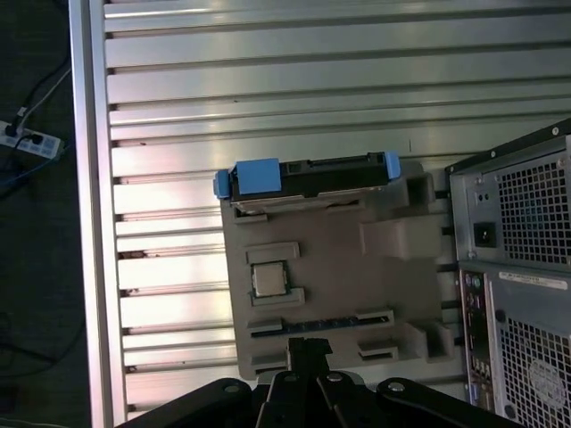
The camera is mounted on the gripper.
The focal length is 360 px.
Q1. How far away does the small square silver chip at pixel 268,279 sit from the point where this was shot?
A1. 357 mm

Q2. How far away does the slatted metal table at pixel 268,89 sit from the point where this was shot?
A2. 382 mm

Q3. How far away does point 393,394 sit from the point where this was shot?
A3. 105 mm

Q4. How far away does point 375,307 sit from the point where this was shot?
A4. 367 mm

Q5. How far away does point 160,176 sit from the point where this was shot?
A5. 379 mm

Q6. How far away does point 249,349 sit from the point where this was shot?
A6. 362 mm

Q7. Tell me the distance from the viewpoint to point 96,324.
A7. 366 mm

